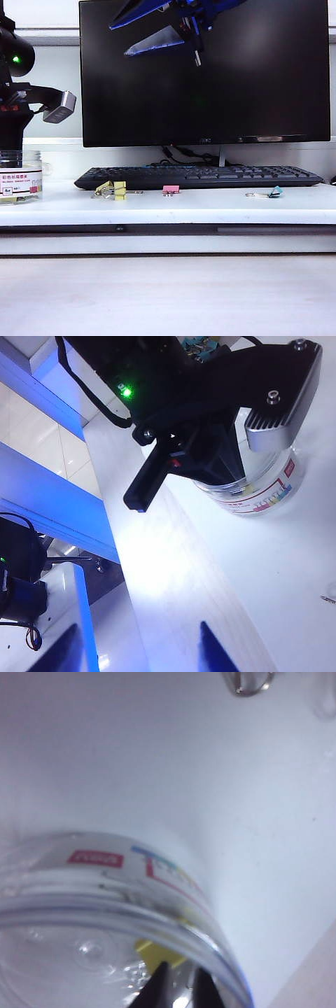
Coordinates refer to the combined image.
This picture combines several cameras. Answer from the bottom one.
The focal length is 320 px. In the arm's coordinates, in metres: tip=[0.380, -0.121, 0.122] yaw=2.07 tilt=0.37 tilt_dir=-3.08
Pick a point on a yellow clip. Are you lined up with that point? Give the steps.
Yellow clip: at (155, 952)
Spot straight below the gripper: (179, 925)
Gap right in the picture: about -0.009 m
Gap up in the picture: about -0.015 m
Picture right, in the arm's axes = (cos(yaw), sin(yaw)) = (cos(2.07), sin(2.07)) = (-0.479, 0.878)
Picture up, in the arm's axes = (-sin(yaw), cos(yaw)) = (-0.878, -0.479)
Move = gap right * picture right + gap up * picture up = -0.009 * (-0.479, 0.878) + (-0.015) * (-0.878, -0.479) = (0.017, -0.001) m
Target = tip + move = (0.380, -0.121) + (0.017, -0.001) = (0.397, -0.122) m
Length of the move = sqrt(0.017^2 + (-0.001)^2) = 0.017 m
Lined up (within 0.02 m)? 0.017 < 0.02, so yes
